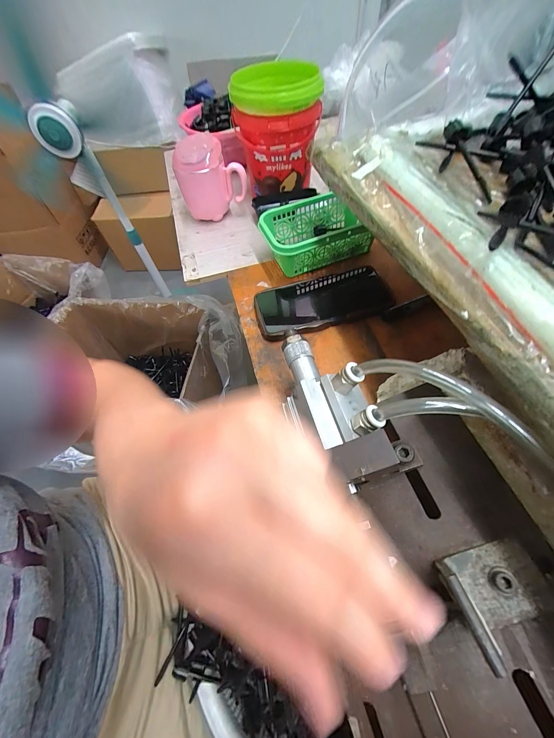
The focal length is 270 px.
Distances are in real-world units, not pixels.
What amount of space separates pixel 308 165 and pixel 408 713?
1.953 ft

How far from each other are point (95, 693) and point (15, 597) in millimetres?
154

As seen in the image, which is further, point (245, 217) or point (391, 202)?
point (245, 217)

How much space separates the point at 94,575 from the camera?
0.895ft

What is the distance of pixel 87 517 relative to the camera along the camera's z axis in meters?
0.32

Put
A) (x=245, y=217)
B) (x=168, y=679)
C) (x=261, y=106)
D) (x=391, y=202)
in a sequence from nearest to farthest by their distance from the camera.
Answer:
(x=391, y=202) → (x=168, y=679) → (x=261, y=106) → (x=245, y=217)

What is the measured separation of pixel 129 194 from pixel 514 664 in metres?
1.77

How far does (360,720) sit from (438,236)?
0.30 metres

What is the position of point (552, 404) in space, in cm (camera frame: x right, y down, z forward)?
(12.5, 1.6, 12.3)

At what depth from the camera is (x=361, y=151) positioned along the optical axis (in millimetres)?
252

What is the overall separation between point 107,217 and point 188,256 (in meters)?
1.30

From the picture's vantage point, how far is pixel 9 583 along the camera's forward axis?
0.17 metres

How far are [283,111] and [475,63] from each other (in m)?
0.23

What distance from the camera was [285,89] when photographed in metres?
0.35

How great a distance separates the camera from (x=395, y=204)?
0.21 m

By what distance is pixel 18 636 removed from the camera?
16.5cm

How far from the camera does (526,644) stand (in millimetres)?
146

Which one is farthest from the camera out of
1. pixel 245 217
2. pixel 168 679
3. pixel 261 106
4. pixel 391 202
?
pixel 245 217

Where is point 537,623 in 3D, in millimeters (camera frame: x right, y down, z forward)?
(141, 138, 147)

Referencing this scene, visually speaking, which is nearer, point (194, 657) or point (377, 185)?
point (377, 185)

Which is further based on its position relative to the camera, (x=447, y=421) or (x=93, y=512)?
(x=93, y=512)

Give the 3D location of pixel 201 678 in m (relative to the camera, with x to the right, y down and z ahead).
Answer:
(-0.082, 0.339, 0.298)

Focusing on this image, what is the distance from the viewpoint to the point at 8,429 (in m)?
0.23
